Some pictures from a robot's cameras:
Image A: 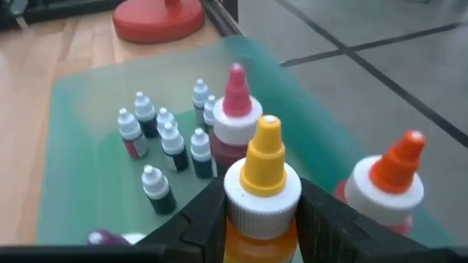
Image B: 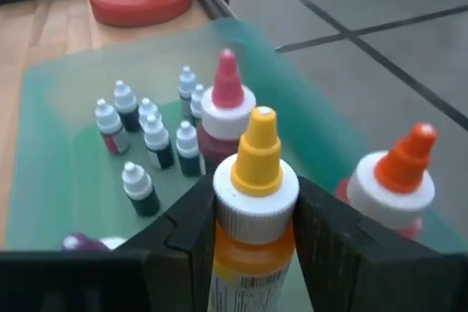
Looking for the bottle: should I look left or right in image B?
Right
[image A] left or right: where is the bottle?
Right
